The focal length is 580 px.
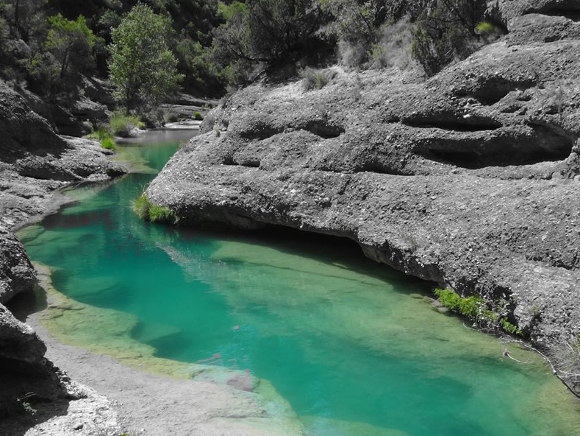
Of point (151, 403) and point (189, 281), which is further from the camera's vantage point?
point (189, 281)

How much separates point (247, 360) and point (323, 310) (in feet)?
9.43

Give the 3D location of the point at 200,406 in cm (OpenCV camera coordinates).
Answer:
(-150, 313, 985)

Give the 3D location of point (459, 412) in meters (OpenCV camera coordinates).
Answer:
(2.79, 3.19, 9.64)

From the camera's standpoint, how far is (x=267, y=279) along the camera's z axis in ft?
53.6

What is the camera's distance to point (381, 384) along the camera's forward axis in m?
10.6

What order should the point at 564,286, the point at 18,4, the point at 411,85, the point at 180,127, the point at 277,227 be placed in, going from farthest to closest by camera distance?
1. the point at 180,127
2. the point at 18,4
3. the point at 277,227
4. the point at 411,85
5. the point at 564,286

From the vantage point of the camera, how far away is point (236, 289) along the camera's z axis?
15.7 meters

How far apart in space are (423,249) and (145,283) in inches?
302

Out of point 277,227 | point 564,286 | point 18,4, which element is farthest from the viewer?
point 18,4

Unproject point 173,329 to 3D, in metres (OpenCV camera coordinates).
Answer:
(-2.67, 2.53, 13.36)

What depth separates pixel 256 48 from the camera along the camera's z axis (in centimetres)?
2449

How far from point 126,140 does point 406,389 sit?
130ft

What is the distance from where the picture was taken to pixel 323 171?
58.6 ft

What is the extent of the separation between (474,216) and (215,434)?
25.3ft

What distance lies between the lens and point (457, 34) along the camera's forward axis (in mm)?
17212

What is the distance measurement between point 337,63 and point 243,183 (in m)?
6.19

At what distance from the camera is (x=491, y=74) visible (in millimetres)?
15028

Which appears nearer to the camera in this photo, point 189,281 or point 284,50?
point 189,281

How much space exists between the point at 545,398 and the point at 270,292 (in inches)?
294

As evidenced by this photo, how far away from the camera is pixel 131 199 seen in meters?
25.9

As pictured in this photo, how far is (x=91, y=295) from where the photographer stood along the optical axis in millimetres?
15298

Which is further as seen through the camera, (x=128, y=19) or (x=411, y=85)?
(x=128, y=19)
